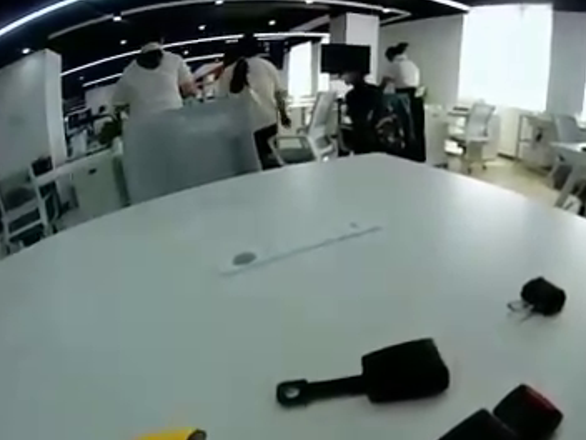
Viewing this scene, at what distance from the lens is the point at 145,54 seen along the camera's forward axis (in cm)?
228.7

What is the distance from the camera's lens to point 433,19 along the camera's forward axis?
179.46 inches

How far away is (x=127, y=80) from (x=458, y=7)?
4.379 metres

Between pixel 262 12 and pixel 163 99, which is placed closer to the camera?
pixel 163 99

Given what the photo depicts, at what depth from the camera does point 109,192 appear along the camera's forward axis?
2022mm

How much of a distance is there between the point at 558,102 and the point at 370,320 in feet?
14.092

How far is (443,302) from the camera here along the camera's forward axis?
394 millimetres

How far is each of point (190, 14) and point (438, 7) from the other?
12.753ft

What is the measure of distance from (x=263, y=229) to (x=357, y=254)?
8.42 inches

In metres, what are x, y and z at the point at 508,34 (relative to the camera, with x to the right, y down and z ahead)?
(2.551, -2.588, 3.539)

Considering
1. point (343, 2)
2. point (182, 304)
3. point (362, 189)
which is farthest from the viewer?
point (343, 2)

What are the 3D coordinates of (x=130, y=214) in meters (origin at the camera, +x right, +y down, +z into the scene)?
(-0.465, -0.030, 0.925)

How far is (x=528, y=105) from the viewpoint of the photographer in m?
3.503

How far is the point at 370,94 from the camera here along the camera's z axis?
108.88 inches

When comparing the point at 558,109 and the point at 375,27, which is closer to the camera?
the point at 558,109

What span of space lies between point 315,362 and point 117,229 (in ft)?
2.287

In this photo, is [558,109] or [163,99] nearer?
[163,99]

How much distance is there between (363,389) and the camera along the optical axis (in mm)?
285

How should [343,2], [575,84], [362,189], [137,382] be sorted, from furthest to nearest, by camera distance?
[343,2] → [575,84] → [362,189] → [137,382]

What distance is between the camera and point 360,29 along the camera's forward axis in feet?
16.945

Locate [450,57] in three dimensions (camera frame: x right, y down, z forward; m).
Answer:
(2.106, -2.481, 4.439)

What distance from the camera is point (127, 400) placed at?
0.315 meters

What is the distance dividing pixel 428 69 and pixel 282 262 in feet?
17.539
